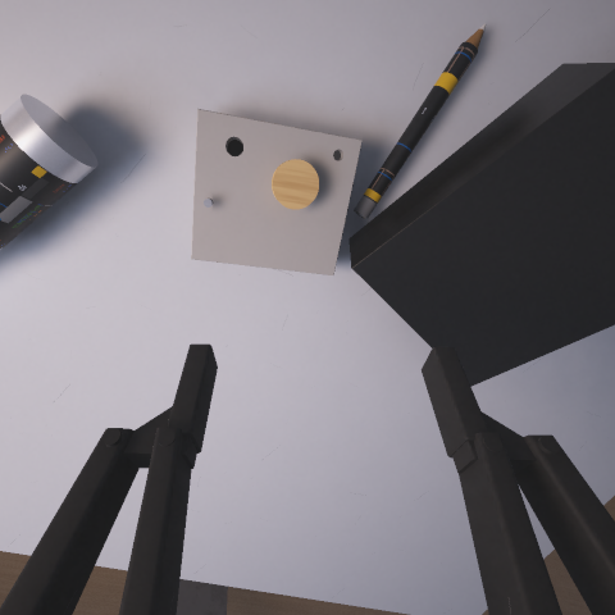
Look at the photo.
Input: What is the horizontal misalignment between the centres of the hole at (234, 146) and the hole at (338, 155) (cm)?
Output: 6.3 cm
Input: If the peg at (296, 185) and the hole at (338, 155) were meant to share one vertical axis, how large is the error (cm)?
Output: 3.2 cm
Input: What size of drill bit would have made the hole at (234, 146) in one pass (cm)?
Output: 1.1 cm
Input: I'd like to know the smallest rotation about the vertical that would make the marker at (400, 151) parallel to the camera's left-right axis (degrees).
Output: 57°
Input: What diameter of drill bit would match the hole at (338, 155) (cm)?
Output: 0.7 cm
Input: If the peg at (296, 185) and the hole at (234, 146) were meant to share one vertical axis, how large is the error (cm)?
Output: 4.1 cm
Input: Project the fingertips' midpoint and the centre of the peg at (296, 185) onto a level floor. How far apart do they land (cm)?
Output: 5.4 cm
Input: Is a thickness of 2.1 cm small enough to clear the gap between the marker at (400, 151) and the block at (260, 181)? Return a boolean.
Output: false
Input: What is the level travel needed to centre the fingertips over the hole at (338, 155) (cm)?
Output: 7.8 cm
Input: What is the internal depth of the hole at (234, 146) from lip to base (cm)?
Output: 2.1 cm
